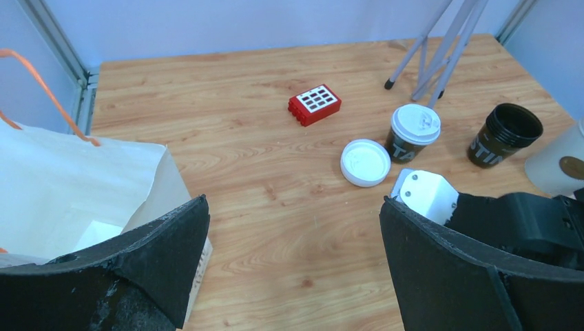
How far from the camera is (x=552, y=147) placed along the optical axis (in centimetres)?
57.3

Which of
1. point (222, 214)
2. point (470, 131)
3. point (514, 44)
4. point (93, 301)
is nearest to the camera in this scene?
point (93, 301)

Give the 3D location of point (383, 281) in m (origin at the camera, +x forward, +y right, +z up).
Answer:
(0.476, 0.138, -0.181)

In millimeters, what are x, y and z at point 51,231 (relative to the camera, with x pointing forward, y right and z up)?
(412, -345, -88)

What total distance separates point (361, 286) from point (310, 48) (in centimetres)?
60.5

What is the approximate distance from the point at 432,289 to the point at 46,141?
0.336 meters

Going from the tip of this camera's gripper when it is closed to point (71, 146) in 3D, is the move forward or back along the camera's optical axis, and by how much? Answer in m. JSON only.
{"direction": "forward", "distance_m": 0.122}

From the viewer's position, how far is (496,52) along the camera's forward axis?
0.865 meters

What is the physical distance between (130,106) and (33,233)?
329mm

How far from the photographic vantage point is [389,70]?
77.4 cm

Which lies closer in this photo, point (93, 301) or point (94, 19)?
point (93, 301)

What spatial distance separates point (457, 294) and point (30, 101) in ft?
2.229

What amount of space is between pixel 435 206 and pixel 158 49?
0.703m

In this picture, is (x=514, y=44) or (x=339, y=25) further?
(x=514, y=44)

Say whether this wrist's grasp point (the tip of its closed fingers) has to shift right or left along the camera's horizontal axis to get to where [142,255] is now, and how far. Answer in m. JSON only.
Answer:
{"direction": "left", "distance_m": 0.043}

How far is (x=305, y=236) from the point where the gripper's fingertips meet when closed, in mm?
371

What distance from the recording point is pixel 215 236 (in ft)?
1.616

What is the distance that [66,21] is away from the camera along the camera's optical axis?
609 millimetres

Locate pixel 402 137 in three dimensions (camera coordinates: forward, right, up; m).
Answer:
(0.529, 0.187, 0.055)

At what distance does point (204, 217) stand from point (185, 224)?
0.085 feet

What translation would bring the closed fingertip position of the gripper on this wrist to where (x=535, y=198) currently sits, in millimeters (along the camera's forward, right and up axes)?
(59, 170, -4)

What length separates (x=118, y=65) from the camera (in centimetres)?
69.6

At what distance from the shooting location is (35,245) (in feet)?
1.276

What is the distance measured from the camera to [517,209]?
201mm

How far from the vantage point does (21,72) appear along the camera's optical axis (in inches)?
19.70

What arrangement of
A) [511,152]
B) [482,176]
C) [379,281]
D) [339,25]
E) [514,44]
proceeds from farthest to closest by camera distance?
1. [514,44]
2. [339,25]
3. [482,176]
4. [511,152]
5. [379,281]

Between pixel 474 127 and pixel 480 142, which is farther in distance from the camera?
pixel 474 127
